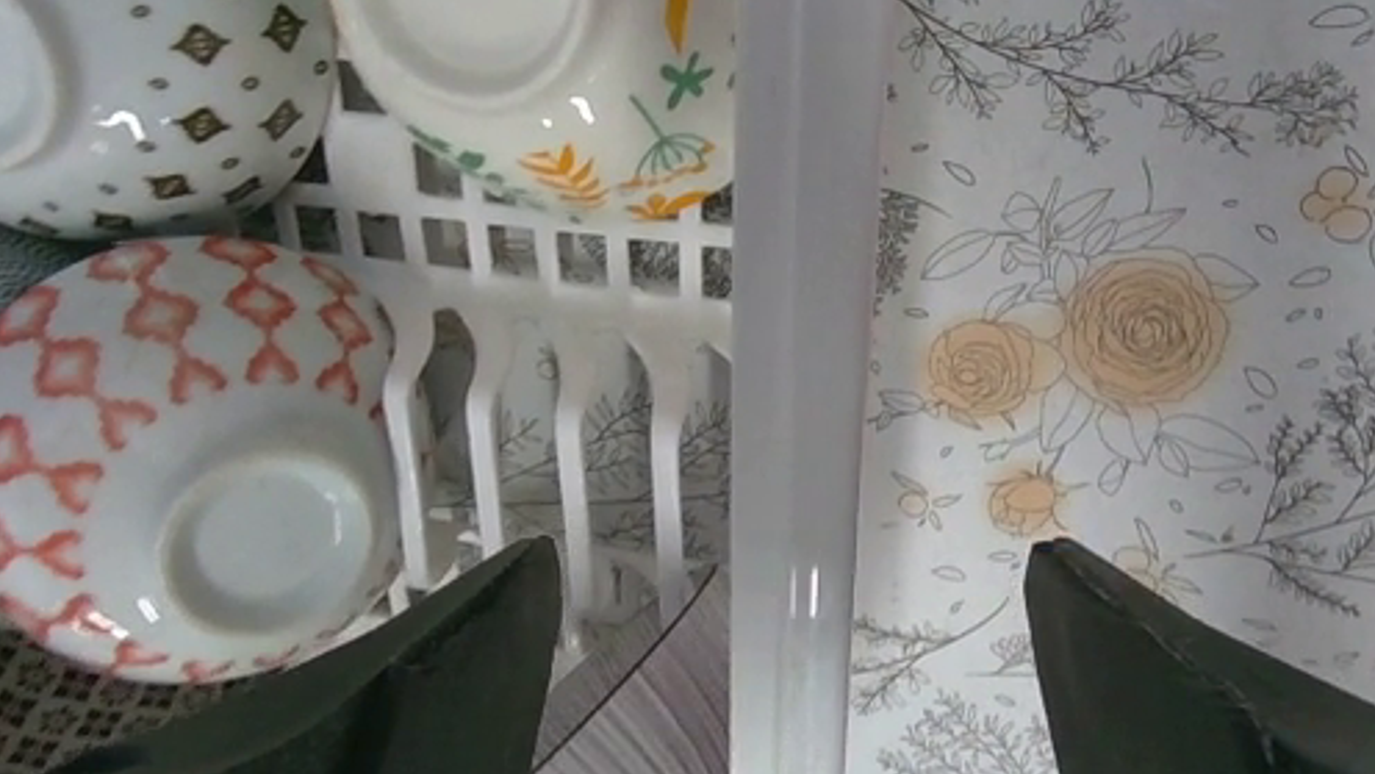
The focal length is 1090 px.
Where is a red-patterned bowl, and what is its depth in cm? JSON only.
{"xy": [162, 464], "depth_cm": 22.8}
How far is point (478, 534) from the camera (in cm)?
28.5
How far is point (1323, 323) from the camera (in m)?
0.257
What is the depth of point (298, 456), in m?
0.243
